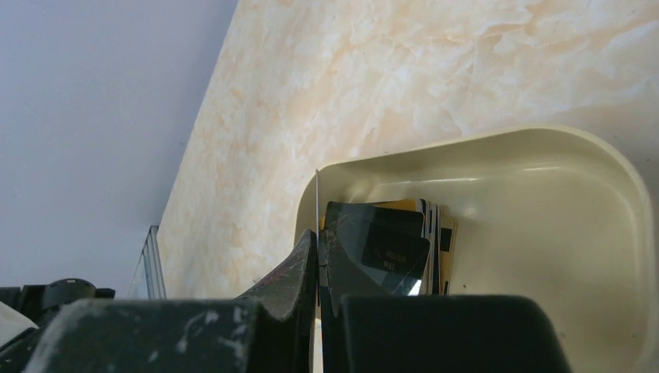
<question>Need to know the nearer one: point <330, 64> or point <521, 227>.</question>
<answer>point <521, 227></answer>
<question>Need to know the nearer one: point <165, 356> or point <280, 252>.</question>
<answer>point <165, 356></answer>
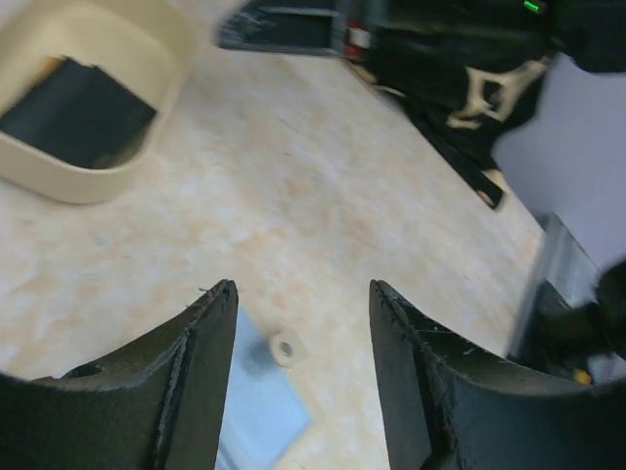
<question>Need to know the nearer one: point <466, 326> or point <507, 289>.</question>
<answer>point <466, 326></answer>
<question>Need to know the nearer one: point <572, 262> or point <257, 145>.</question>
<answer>point <257, 145></answer>
